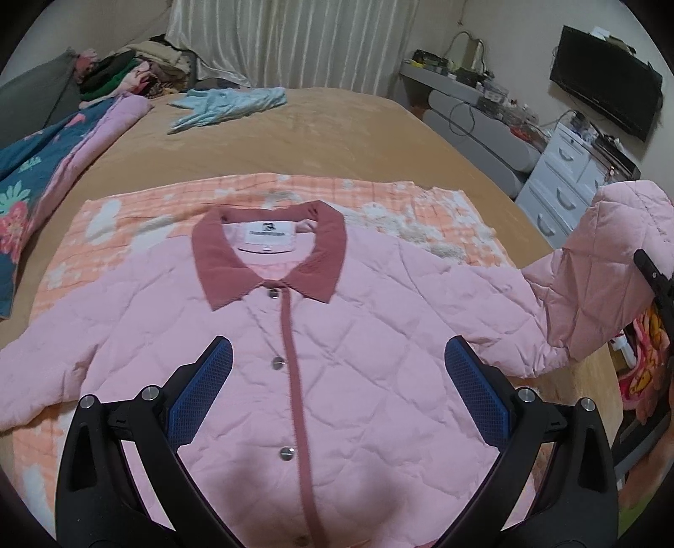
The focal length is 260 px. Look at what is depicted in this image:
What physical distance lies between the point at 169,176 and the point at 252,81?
2098mm

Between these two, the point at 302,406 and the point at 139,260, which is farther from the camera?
the point at 139,260

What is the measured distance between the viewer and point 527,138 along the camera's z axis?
1106 mm

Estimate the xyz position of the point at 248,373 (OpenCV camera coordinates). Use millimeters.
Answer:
(-96, 114, 255)

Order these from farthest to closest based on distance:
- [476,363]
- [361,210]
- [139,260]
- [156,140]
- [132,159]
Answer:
[156,140]
[132,159]
[361,210]
[139,260]
[476,363]

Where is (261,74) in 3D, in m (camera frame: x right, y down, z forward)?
(-0.704, -1.811, 1.855)

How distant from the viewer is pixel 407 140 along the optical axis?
0.835m

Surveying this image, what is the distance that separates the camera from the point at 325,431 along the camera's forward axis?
22.3cm

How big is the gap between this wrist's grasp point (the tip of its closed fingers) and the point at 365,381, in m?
0.167

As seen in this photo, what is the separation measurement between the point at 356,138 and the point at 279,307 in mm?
661

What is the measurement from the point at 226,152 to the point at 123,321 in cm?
51.8

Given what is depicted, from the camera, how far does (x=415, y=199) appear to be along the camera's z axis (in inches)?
21.49

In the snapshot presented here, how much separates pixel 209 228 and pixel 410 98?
2.775 meters

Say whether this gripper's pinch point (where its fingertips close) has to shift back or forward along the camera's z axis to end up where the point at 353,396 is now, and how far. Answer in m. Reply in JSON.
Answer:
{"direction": "forward", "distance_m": 0.123}

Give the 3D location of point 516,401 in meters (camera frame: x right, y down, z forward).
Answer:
(0.058, 0.043, 0.060)

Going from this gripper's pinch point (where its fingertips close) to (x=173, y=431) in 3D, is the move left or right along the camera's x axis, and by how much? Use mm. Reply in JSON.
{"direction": "left", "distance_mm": 48}

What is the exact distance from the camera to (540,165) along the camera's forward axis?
102.6 cm

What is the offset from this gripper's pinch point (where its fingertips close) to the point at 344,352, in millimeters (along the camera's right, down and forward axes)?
(9, 61, 158)

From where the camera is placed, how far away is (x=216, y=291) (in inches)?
12.22

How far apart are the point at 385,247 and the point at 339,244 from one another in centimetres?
7.5

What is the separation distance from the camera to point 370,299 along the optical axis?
340mm

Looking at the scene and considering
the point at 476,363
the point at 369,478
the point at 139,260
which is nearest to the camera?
the point at 476,363

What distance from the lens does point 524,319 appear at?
0.330 m

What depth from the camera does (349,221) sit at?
1.524 ft

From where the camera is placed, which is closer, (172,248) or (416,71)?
(172,248)

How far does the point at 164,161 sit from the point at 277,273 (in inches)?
21.00
